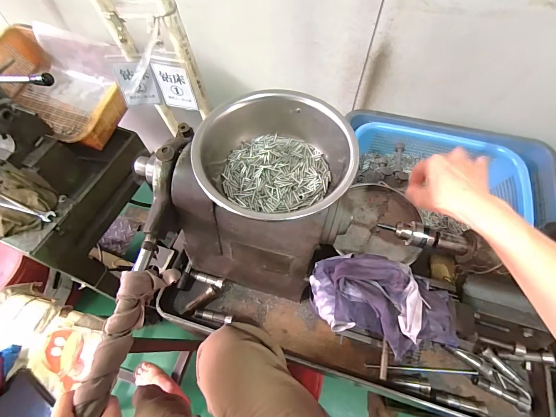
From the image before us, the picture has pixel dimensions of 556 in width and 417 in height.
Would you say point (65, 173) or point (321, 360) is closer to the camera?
point (321, 360)

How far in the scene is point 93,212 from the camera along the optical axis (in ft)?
2.338

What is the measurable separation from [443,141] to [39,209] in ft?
2.849

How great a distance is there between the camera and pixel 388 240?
1.523 feet

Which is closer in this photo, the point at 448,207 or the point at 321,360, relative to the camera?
the point at 448,207

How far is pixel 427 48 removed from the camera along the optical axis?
2.089 feet

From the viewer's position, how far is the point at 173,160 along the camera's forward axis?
402 mm

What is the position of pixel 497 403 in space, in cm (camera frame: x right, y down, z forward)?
(37.3, 33.3, 50.9)

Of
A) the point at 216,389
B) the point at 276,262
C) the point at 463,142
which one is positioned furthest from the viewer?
the point at 463,142

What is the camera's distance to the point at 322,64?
2.381 ft

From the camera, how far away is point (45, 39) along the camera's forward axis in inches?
30.65

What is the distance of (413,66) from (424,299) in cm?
54.1

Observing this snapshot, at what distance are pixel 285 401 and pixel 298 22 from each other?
2.343 feet

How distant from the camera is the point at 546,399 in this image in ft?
1.589

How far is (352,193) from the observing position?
505mm

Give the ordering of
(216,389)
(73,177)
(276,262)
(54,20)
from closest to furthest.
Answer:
(216,389) < (276,262) < (73,177) < (54,20)

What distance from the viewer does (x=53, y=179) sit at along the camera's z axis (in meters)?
0.642

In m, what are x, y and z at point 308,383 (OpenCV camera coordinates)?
(0.077, 0.439, 0.743)

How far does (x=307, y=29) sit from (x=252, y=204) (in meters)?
0.505

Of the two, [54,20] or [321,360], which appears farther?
[54,20]

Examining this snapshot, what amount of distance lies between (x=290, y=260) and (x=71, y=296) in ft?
3.957

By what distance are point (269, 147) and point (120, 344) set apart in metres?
0.302

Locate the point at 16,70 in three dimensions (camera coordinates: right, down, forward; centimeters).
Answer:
(-71.9, -38.0, 81.9)
